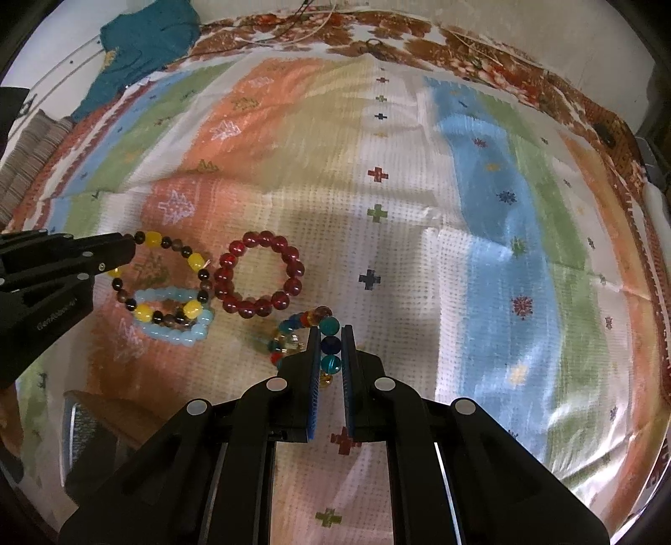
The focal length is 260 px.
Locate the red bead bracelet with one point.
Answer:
(260, 273)

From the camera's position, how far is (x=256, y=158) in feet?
0.794

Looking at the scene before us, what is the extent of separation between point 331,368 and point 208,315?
4.38 inches

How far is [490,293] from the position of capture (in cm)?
18.6

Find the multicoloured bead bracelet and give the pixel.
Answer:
(289, 330)

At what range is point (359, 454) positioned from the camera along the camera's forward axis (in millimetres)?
135

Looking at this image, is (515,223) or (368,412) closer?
(368,412)

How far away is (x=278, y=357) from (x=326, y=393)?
40 mm

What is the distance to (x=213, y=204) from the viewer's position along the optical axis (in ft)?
0.708

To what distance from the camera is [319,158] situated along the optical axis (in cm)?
24.1

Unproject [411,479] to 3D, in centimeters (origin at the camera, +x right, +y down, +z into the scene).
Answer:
(1.7, 4.6, 4.3)

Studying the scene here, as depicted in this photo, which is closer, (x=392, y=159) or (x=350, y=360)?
(x=350, y=360)

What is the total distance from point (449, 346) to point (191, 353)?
0.626ft

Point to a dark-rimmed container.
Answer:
(96, 424)

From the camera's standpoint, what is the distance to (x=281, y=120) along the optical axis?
273 mm

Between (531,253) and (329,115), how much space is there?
0.277m

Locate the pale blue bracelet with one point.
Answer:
(174, 335)

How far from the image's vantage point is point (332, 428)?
0.477 feet

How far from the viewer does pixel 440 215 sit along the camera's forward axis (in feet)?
0.662

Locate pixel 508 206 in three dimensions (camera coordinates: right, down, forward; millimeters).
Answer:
(179, -70, 217)

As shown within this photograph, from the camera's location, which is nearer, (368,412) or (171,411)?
(368,412)
